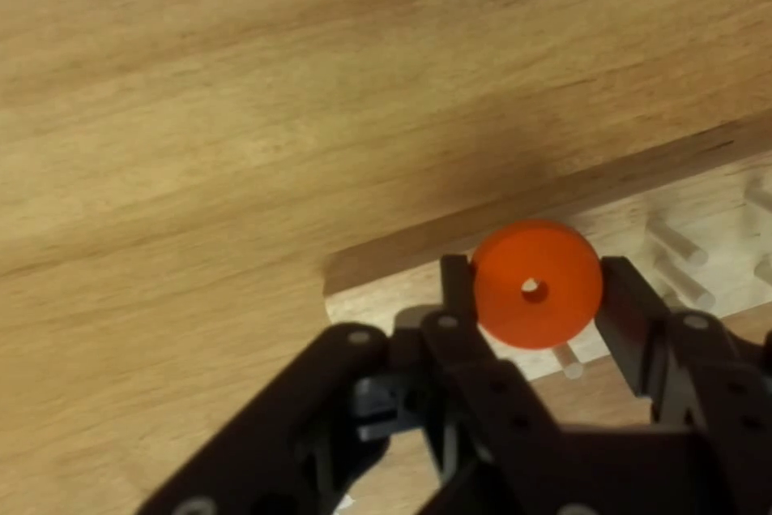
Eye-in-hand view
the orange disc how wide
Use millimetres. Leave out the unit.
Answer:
35
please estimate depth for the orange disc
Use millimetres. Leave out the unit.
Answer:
155
